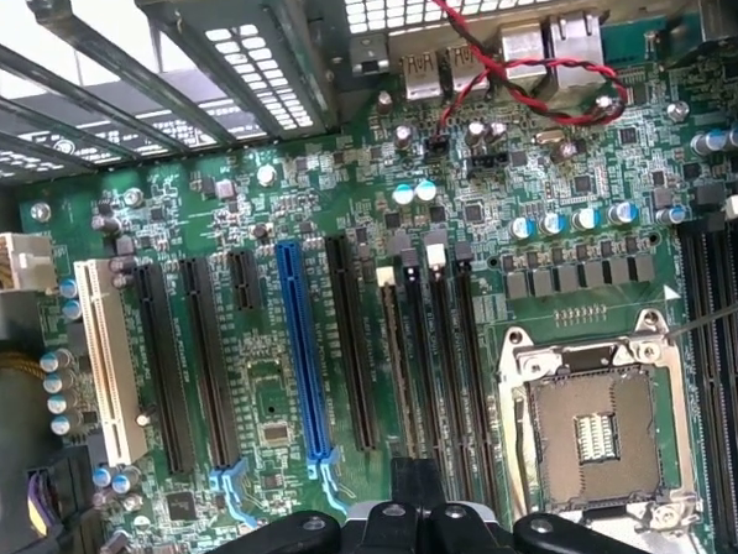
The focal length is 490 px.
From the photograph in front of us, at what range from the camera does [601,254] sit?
20.0 cm

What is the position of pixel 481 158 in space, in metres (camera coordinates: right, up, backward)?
(0.045, 0.047, -0.194)

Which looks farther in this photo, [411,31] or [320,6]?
[411,31]

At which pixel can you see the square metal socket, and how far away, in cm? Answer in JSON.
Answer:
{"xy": [592, 424], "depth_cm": 20.2}

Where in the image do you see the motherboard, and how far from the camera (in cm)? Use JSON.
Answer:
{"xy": [278, 408], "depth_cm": 21.1}

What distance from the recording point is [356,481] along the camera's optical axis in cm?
21.0

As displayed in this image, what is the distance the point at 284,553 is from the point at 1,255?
6.73 inches

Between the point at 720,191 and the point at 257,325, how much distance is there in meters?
0.198

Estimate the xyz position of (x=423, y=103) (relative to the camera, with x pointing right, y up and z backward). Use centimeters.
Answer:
(2.2, 6.9, -19.4)

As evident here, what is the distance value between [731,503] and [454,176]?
18.2 centimetres

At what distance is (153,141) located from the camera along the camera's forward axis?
18.7 centimetres

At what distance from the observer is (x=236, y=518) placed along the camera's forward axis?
197mm

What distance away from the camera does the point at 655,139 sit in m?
0.199

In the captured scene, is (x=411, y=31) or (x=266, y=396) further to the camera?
(x=266, y=396)

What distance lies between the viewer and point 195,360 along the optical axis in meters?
0.208

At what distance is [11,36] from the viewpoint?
10.6 centimetres

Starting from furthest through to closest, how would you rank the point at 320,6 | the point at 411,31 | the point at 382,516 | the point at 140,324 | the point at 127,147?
the point at 140,324 → the point at 127,147 → the point at 411,31 → the point at 320,6 → the point at 382,516

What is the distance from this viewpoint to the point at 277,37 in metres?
0.119
